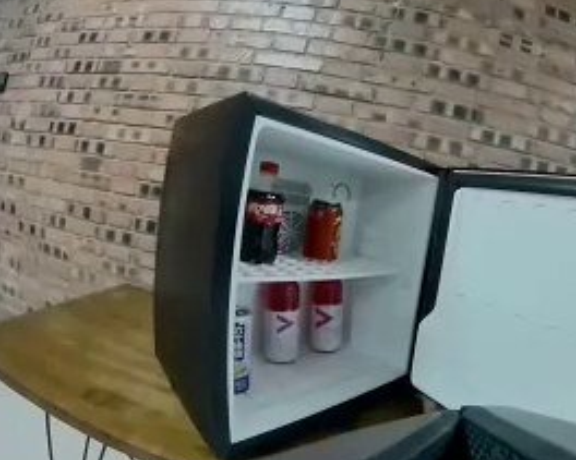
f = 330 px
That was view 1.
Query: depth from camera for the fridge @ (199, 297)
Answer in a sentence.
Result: From where the picture was taken, the fridge @ (199, 297) is about 451 mm away.
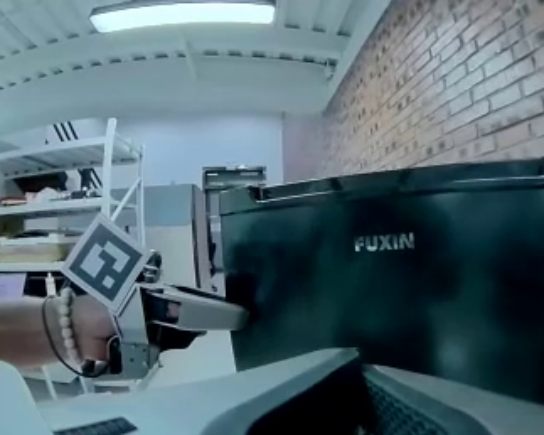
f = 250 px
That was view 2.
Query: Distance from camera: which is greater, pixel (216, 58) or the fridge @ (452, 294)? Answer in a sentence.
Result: Comparing how far pixel (216, 58) and the fridge @ (452, 294) are from the camera, the farther is pixel (216, 58).
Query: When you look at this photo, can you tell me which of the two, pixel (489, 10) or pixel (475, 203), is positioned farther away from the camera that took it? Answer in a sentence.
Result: As for pixel (489, 10) and pixel (475, 203), the farther away is pixel (489, 10).
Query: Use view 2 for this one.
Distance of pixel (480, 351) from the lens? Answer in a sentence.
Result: Along the camera's viewing axis, pixel (480, 351) is 145 mm out.
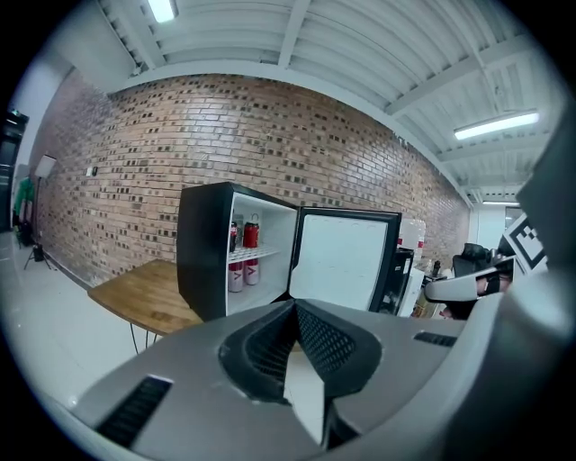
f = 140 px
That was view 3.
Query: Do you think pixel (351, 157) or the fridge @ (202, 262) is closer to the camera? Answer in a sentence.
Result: When pixel (351, 157) and the fridge @ (202, 262) are compared by distance to the camera, the closer is the fridge @ (202, 262).
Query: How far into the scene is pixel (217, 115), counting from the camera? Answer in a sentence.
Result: The image puts pixel (217, 115) at a depth of 855 mm.
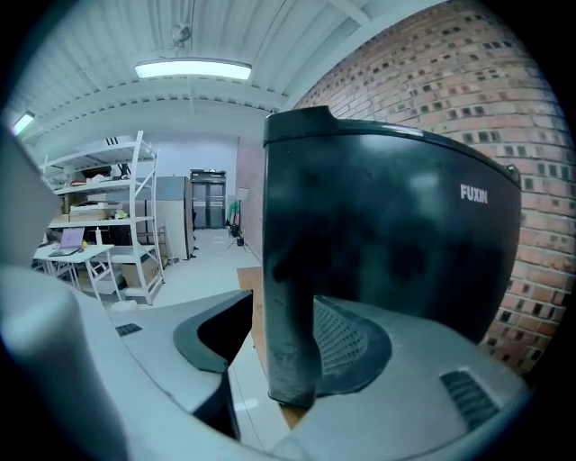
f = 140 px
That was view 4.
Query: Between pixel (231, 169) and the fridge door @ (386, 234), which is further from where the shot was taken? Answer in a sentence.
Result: Of the pair the fridge door @ (386, 234) and pixel (231, 169), the one farther out is pixel (231, 169).
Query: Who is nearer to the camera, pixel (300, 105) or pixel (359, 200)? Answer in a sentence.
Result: In the depth comparison of pixel (300, 105) and pixel (359, 200), the closer one is pixel (359, 200).
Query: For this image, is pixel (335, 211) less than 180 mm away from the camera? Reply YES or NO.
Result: YES
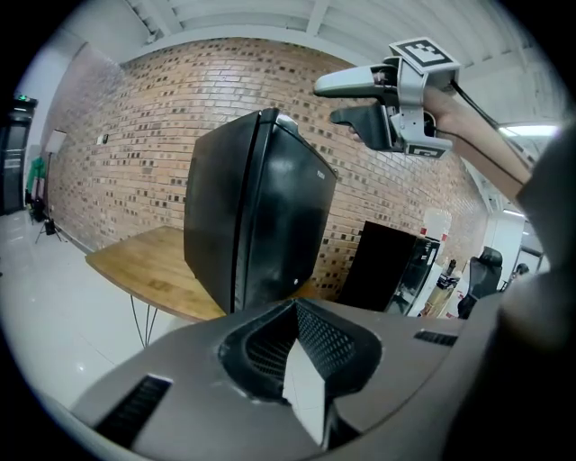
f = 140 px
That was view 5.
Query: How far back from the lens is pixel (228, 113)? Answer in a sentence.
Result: The estimated depth of pixel (228, 113) from the camera is 740 mm.
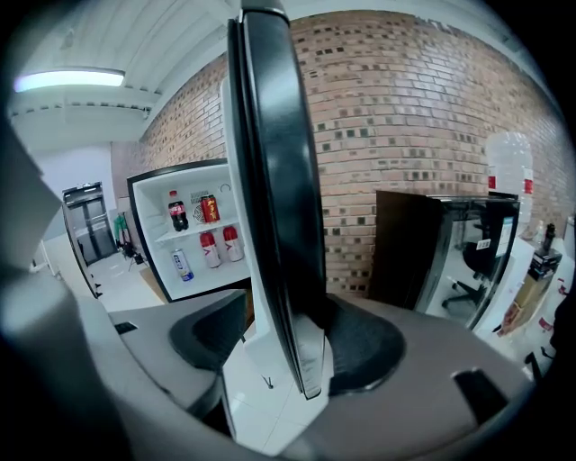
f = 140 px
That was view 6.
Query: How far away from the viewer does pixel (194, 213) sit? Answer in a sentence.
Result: Pixel (194, 213) sits 546 mm from the camera.
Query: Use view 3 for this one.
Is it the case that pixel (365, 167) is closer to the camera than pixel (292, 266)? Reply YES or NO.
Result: NO
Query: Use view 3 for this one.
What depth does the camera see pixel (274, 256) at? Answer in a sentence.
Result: The depth at pixel (274, 256) is 702 mm.
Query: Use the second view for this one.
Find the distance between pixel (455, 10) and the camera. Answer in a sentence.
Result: Measured from the camera, pixel (455, 10) is 635 mm away.
